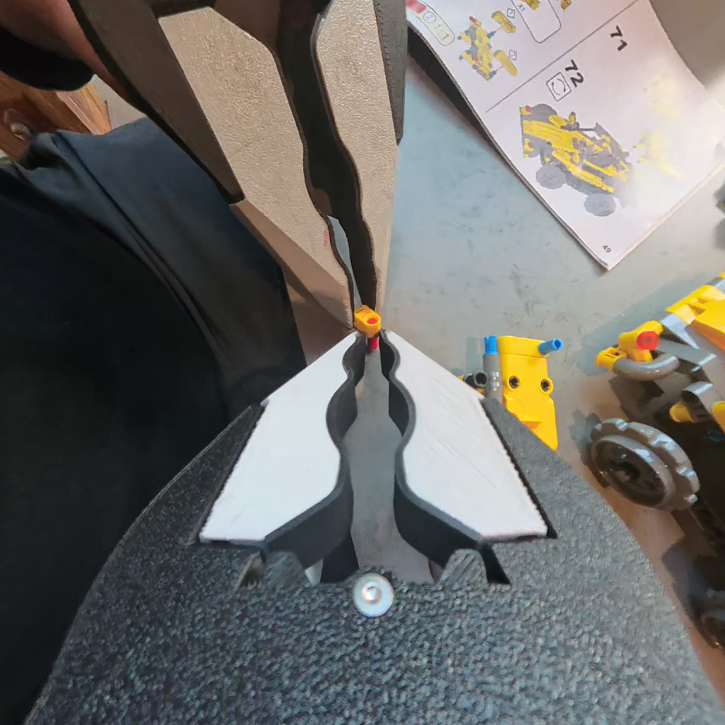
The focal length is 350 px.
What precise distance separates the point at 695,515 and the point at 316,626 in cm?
19.2

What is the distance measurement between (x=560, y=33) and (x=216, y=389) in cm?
28.1

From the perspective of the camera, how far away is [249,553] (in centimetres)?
6.1

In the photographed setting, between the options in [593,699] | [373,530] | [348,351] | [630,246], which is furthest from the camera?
[630,246]

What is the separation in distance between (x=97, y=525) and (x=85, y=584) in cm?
2.1

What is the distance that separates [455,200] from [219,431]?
7.39 inches

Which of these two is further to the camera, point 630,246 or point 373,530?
point 630,246

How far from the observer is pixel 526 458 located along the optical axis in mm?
78

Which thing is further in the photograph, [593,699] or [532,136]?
[532,136]

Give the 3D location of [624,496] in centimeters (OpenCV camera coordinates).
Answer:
(11.2, 5.8, 14.3)

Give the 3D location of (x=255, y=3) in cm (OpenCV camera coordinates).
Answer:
(-3.2, -10.9, 11.1)

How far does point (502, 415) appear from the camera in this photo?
0.090 m

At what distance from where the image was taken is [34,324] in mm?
141

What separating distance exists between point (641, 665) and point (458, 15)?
0.823 ft

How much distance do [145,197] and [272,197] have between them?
230 mm

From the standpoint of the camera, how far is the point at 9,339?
0.431 feet

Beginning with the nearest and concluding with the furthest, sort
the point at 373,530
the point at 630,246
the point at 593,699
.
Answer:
the point at 593,699 < the point at 373,530 < the point at 630,246

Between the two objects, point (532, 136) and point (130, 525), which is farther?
point (532, 136)

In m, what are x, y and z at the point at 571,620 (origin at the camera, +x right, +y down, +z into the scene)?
(0.030, 0.036, 0.047)

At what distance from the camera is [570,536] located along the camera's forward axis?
6.1 cm

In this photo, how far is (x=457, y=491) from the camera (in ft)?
0.232

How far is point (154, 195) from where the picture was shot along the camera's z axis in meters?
0.280
